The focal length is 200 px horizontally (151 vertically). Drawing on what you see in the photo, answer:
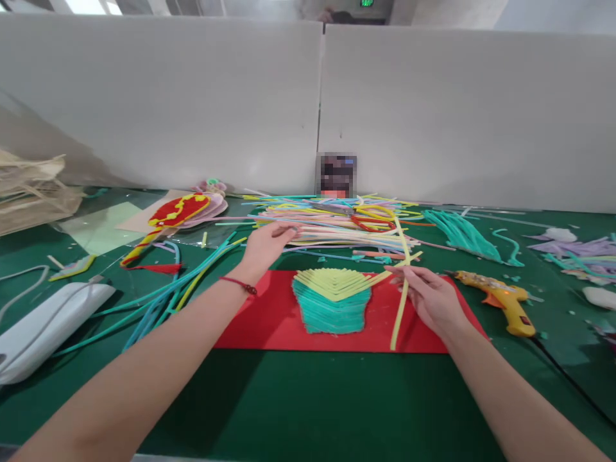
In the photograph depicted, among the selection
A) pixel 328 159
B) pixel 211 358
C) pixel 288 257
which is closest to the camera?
pixel 211 358

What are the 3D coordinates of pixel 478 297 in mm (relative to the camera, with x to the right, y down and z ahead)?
(289, 149, 327)

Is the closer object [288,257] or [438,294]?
[438,294]

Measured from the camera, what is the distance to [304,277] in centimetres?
34.4

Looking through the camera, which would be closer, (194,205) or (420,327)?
(420,327)

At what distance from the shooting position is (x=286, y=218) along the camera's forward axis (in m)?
0.440

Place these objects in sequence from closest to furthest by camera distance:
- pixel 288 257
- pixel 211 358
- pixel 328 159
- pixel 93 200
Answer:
pixel 211 358 < pixel 288 257 < pixel 328 159 < pixel 93 200

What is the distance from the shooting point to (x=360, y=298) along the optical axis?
31.4 cm

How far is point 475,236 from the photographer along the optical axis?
0.432 m

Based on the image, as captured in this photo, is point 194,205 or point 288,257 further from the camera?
point 194,205

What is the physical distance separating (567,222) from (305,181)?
27.92 inches

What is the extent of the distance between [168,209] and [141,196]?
178mm

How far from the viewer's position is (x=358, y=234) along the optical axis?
396mm

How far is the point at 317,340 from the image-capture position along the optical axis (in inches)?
10.69

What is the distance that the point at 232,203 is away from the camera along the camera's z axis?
55.4 cm

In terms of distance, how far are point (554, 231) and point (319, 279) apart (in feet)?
1.905

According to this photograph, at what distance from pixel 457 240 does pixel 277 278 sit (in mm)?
404

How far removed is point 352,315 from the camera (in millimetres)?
294

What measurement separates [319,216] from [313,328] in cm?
28.0

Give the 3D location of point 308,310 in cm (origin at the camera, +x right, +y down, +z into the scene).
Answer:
(0.1, 15.9, 30.2)

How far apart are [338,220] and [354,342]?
291 millimetres

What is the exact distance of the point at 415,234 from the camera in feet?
1.532

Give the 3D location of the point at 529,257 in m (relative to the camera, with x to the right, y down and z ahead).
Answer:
(0.470, 0.075, 0.404)
